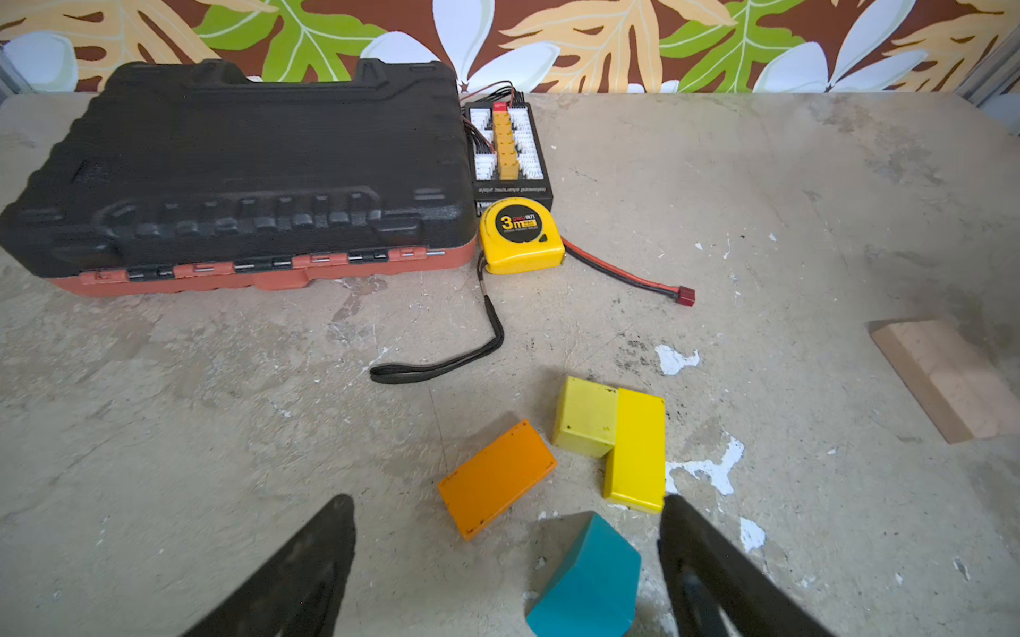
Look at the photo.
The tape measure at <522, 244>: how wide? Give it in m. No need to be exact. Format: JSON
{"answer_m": 0.06}

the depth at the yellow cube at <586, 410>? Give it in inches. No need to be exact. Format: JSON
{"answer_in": 8}

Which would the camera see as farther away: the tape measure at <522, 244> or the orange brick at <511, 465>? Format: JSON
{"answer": "tape measure"}

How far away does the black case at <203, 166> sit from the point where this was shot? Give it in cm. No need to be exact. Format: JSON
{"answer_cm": 23}

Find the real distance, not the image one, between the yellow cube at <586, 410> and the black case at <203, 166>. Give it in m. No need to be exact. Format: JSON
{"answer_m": 0.27}

